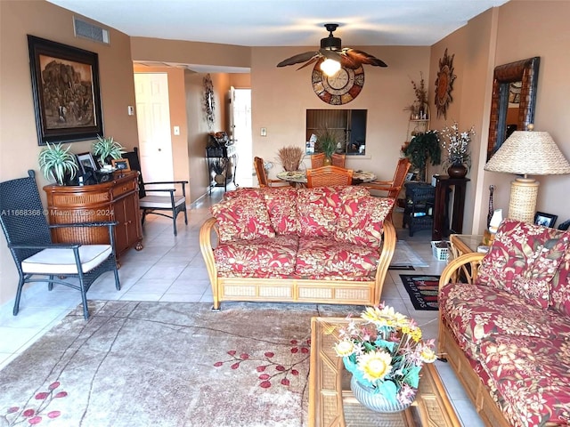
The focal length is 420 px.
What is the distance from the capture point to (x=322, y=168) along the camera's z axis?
173 inches

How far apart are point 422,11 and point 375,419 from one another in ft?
13.0

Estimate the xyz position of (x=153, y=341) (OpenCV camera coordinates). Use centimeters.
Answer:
(-89, 86, 286)

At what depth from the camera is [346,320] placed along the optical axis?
2295 millimetres

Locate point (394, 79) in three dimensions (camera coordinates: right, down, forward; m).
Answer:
(1.66, -2.04, 6.45)

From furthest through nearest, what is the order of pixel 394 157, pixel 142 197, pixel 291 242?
pixel 394 157 → pixel 142 197 → pixel 291 242

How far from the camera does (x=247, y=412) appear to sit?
2.16 metres

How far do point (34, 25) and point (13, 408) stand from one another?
10.2 ft

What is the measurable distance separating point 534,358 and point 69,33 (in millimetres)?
4660

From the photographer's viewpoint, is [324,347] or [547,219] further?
[547,219]

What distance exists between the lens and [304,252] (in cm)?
324

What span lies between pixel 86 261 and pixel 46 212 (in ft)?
3.11

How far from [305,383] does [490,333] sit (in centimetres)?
102

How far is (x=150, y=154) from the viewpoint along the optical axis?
7156 mm

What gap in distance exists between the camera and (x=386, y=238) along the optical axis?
124 inches

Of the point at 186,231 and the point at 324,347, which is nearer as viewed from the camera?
the point at 324,347

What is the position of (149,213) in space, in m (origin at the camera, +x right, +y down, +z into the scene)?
(-1.96, 0.01, 6.12)

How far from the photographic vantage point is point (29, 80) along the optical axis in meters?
3.61

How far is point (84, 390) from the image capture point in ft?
7.65

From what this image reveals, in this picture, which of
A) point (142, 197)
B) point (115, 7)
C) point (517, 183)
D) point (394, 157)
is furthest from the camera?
point (394, 157)

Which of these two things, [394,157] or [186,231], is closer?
[186,231]

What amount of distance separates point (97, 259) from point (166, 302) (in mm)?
640

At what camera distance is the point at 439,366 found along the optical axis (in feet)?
8.41
